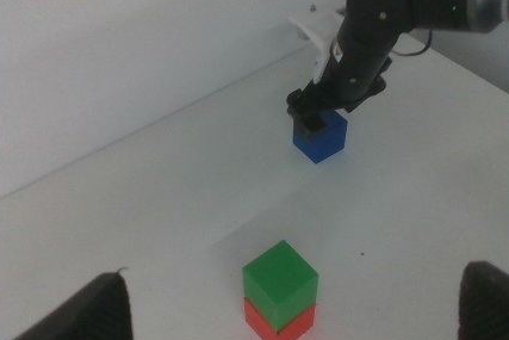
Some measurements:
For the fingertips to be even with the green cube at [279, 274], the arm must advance 312 millimeters.
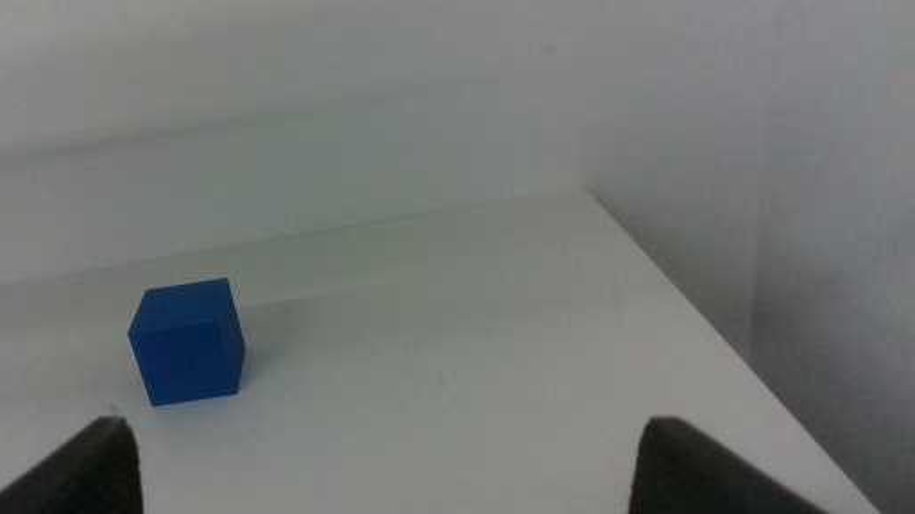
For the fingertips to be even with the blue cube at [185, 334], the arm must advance 302 millimeters.
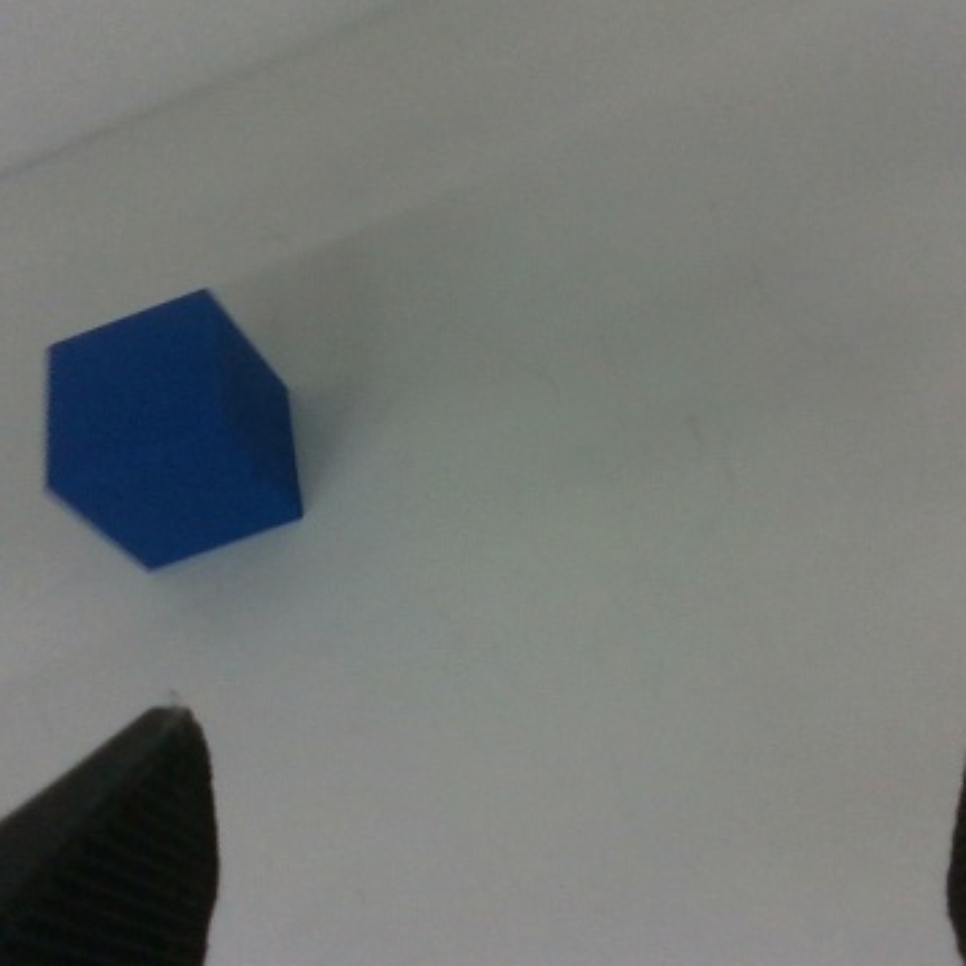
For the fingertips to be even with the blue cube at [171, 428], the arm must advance 212 millimeters.
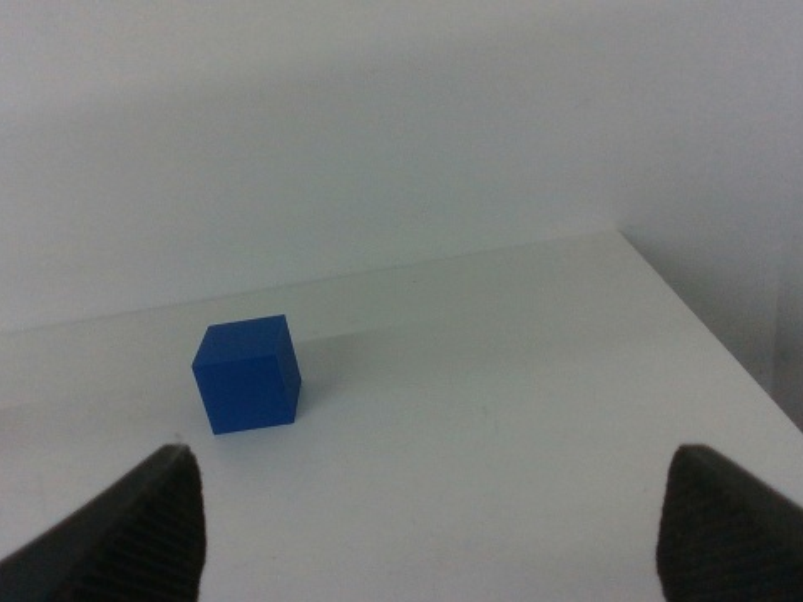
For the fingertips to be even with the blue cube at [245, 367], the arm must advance 301 millimeters.
